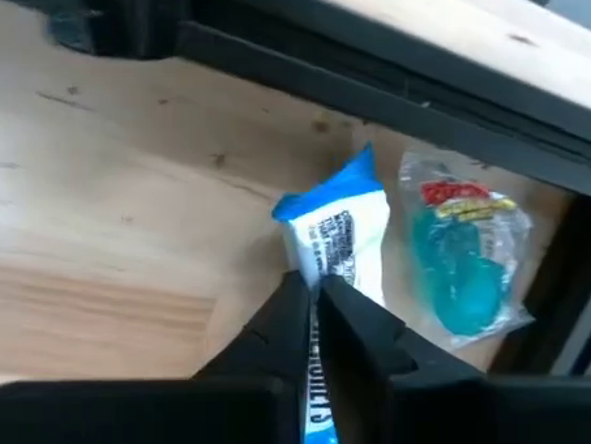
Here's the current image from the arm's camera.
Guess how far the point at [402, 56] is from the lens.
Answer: ~91 millimeters
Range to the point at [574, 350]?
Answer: ~129 millimeters
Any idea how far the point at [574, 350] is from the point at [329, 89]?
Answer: ~107 millimeters
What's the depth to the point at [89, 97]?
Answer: ~95 millimeters
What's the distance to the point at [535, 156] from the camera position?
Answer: ~108 millimeters
